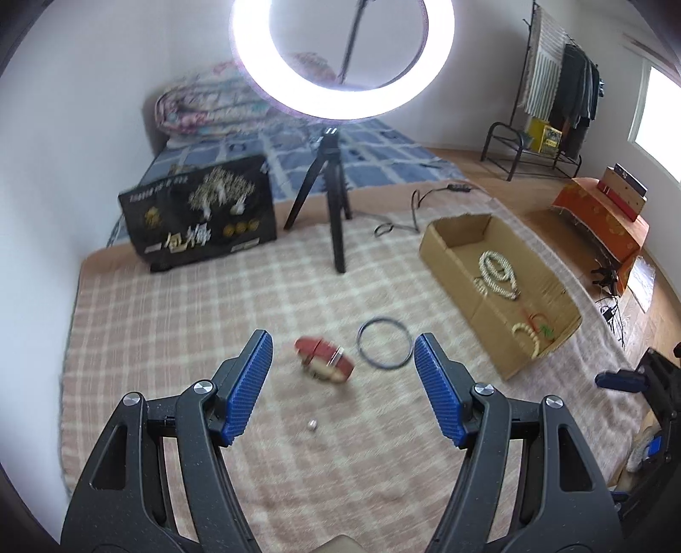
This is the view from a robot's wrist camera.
Which one is more in the foreground, the cardboard box at (451,230) or the blanket at (170,332)? Answer in JSON.
Answer: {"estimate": "blanket"}
Which one is more in the foreground, the surface at (312,230) or the surface at (236,69)? Answer in JSON.
Answer: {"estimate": "surface at (312,230)"}
Which one is more in the foreground, the surface at (262,137) or the surface at (445,209)? Answer in JSON.
Answer: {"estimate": "surface at (445,209)"}
Which one is more in the foreground, the surface at (270,129) or the surface at (163,260)? Answer in JSON.
Answer: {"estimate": "surface at (163,260)"}
Quick one: depth of the surface at (299,404)? Use cm. Answer in JSON.
Answer: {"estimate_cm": 24.8}
Report the point-to-point distance between the cardboard box at (451,230) and the blanket at (170,332). Use cm. Answer in JSON.
Answer: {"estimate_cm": 45.6}
